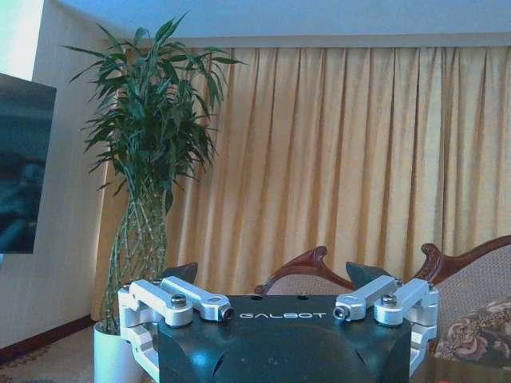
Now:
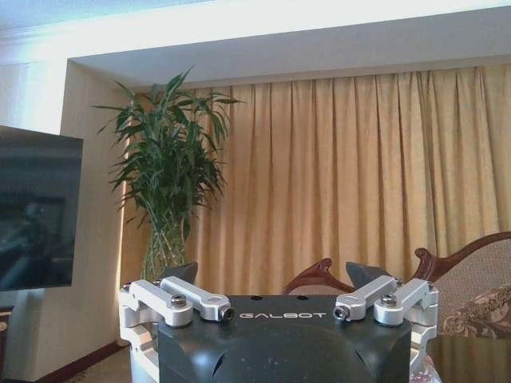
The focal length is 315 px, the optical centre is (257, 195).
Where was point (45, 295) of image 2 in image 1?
[5, 261]
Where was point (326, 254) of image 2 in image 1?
[321, 241]
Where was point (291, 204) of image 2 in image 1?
[287, 184]
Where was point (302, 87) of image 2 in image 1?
[311, 55]
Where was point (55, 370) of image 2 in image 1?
[13, 344]
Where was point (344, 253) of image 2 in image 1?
[341, 242]
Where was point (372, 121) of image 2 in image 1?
[386, 100]
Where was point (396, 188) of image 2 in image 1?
[405, 176]
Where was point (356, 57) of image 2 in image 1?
[376, 23]
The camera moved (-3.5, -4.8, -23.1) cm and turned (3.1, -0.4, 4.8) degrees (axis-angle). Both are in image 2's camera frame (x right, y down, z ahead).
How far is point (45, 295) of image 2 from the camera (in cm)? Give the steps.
Match in image 1: (5, 261)
Lens distortion: small
Corrected for the turn = (5, 261) rotated by (-3.1, 0.4, -4.8) degrees = (12, 300)
Parallax in x = 12 − 45 = -33 px
Pixels from centre = 12 − 257 = -245 px
Depth = (focal length × move right − pixels from centre × move ahead) / parallax = (315 × (-3.5) − (-245) × (-23.1)) / (-33) = (-1102.5 − 5659.5) / (-33) = -6762 / (-33) = 204.9 cm
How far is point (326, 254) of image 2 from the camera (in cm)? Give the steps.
Match in image 1: (321, 241)
Lens distortion: small
Corrected for the turn = (321, 241) rotated by (-3.1, 0.4, -4.8) degrees = (328, 253)
Parallax in x = 328 − 326 = 2 px, too small to triangulate
Estimated depth ≈ 241.3 cm
